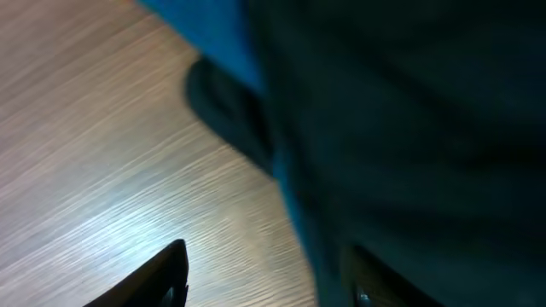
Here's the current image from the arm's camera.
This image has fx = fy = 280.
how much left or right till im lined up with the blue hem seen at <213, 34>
Estimate: 3.8 centimeters left.
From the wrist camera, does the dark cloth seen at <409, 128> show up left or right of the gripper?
Right, I think.
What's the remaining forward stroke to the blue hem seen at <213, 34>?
I'd say 12.7 centimeters.
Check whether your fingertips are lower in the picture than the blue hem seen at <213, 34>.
Yes.
